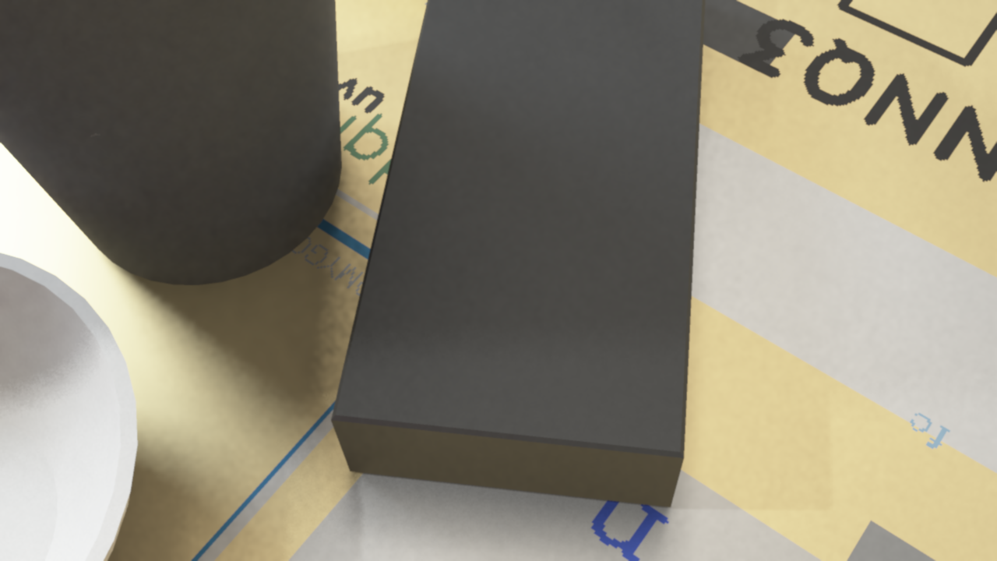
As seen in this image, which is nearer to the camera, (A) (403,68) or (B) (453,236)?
(B) (453,236)

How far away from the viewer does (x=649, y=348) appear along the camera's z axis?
8.41 inches

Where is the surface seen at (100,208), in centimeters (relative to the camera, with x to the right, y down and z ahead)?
(-8.0, -1.4, 22.5)

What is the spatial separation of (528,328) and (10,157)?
14.6cm

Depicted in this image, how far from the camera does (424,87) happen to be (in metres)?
0.251

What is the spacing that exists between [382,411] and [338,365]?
0.125 ft

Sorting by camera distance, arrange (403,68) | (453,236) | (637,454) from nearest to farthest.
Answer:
(637,454) < (453,236) < (403,68)

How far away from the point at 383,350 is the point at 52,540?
0.249 ft

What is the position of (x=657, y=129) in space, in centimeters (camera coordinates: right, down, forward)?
(3.4, -3.3, 24.2)

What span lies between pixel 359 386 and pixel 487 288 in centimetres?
3.2

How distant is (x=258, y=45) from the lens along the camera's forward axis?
197mm

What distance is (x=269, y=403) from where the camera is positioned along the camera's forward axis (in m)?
0.239

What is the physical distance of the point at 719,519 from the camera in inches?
8.76

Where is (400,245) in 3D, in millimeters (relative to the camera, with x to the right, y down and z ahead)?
(-20, -7, 228)

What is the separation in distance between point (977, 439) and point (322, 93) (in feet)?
0.500

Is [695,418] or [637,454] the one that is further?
[695,418]

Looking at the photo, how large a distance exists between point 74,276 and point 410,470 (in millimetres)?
96

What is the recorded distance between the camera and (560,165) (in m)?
0.238

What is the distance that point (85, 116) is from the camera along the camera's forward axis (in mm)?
193

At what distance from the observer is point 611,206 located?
232 mm

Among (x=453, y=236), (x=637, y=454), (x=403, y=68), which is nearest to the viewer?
(x=637, y=454)

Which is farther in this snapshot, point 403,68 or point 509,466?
point 403,68

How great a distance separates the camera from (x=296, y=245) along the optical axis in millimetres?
260
